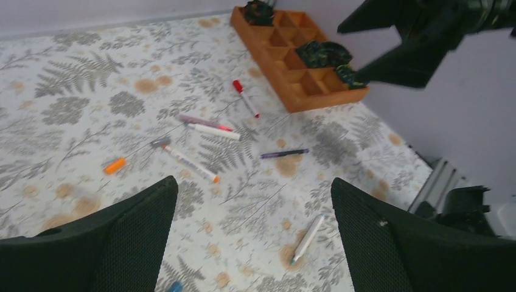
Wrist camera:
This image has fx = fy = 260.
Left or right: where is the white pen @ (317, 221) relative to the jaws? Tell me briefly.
The white pen @ (317, 221)? right.
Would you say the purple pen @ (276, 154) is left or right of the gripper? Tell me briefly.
Going by the photo, right.
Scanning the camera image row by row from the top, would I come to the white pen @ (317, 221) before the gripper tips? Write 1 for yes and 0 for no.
0.
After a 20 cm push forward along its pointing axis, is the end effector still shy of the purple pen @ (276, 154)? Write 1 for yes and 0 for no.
1
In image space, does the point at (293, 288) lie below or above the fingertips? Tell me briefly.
The point at (293, 288) appears below the fingertips in the image.
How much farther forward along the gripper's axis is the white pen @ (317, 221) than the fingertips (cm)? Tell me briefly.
11.6 cm in the pointing direction.
